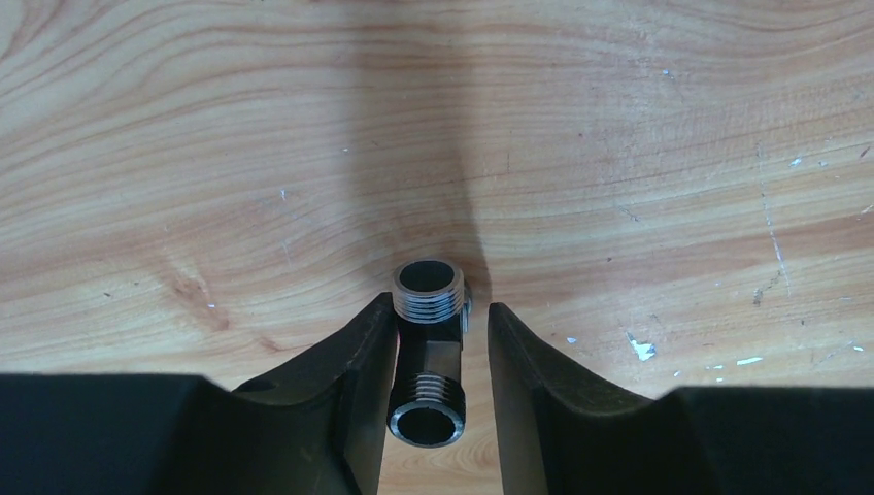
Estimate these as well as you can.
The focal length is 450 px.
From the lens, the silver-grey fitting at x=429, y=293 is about 12.6 cm away.
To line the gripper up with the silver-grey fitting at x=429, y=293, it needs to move 0.4 cm to the left.
